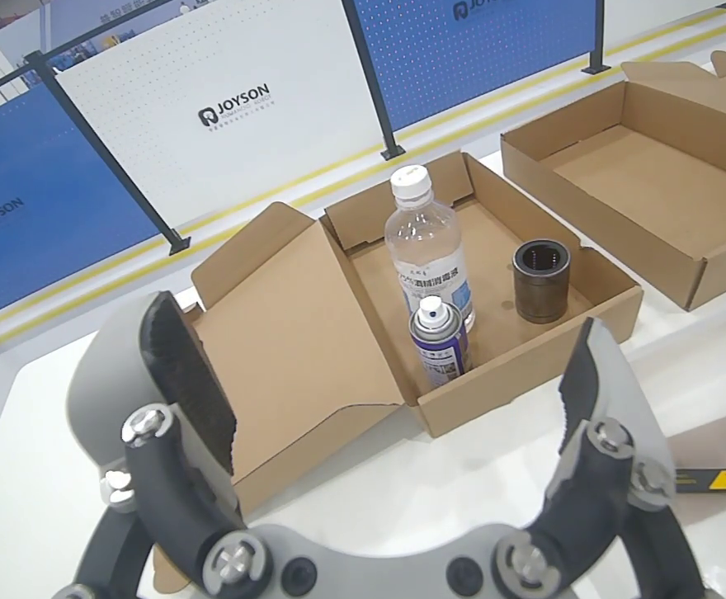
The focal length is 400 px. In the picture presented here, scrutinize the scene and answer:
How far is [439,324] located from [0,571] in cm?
51.7

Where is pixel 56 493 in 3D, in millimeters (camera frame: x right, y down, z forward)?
(-345, 218, 439)

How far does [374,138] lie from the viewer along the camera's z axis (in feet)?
7.993

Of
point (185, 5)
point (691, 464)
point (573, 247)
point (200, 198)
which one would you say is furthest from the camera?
point (200, 198)

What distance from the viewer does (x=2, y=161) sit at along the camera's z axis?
79.54 inches

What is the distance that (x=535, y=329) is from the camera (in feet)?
1.264

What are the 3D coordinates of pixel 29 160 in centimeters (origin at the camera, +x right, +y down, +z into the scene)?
(-176.7, -73.5, 205.7)

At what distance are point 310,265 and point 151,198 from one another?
230.4 centimetres

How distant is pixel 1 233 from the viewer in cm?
223.9

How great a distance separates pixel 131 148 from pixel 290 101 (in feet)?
2.990

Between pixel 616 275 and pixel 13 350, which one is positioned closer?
pixel 616 275

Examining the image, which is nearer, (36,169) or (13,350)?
(36,169)

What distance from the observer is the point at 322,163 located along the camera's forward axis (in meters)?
2.470

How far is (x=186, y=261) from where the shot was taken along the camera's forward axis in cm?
230.2

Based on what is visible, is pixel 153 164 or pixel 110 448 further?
pixel 153 164

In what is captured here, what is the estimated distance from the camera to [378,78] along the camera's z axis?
2221 millimetres

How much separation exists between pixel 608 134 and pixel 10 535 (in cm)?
92.0

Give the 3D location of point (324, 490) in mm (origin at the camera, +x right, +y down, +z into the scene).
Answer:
(-34, 168, 348)

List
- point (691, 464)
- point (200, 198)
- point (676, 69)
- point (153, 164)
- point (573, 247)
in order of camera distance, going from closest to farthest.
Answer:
1. point (691, 464)
2. point (573, 247)
3. point (676, 69)
4. point (153, 164)
5. point (200, 198)

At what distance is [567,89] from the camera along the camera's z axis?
2295 millimetres

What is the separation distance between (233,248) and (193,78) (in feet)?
6.484

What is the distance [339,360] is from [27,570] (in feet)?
1.261

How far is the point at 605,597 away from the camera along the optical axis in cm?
23.8
